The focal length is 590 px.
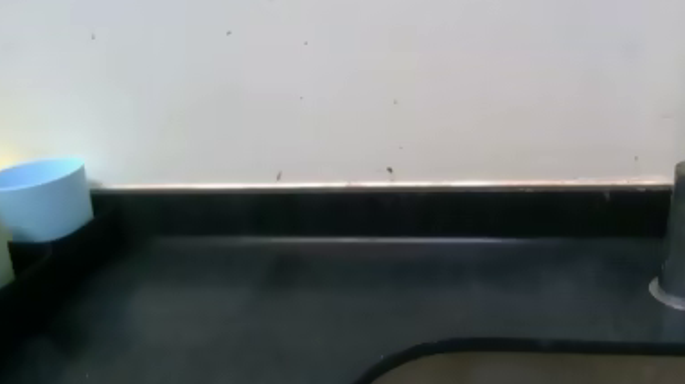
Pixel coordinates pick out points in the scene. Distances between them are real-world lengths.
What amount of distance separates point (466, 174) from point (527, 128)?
0.204ft

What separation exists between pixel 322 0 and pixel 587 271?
28.5cm

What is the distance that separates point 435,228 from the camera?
488 mm

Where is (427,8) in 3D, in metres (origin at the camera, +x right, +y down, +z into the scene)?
(0.064, -0.137, 0.446)

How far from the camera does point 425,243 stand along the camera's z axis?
48.8 cm

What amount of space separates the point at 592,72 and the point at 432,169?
5.71 inches

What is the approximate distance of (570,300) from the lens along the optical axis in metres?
0.386

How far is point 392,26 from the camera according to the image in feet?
1.496

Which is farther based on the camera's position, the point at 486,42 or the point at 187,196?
the point at 187,196

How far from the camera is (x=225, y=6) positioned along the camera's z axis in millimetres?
483

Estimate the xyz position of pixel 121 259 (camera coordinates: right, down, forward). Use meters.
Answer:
(-0.191, 0.060, 0.536)

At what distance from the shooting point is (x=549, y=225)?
0.461 metres

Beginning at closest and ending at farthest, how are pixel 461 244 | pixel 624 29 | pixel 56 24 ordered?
pixel 624 29
pixel 461 244
pixel 56 24

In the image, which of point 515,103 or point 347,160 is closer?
point 515,103

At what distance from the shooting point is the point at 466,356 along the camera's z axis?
14.30 inches

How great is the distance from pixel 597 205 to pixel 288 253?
0.256 m

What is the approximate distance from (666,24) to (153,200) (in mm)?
440

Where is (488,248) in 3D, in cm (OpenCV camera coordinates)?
(11.9, 4.6, 46.7)

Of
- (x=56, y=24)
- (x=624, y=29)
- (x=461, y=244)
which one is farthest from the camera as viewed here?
(x=56, y=24)

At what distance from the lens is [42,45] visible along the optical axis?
533 mm

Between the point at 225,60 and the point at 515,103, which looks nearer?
the point at 515,103

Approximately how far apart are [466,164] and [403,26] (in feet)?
0.390

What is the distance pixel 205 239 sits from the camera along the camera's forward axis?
54.8 cm
